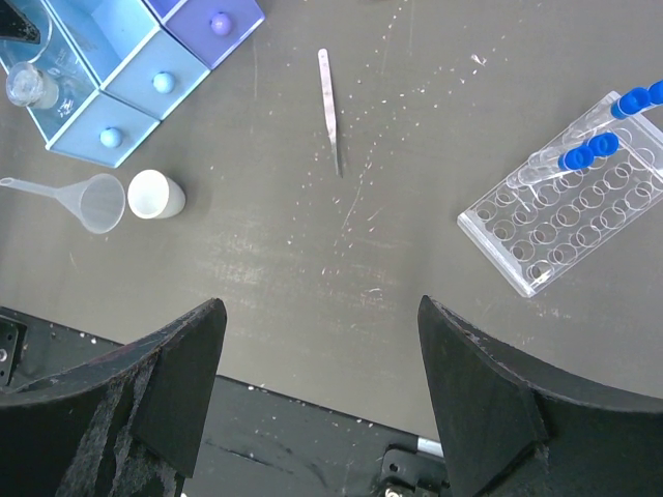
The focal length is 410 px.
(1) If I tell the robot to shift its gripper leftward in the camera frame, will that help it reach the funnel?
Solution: yes
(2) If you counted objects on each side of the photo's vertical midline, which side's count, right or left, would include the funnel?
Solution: left
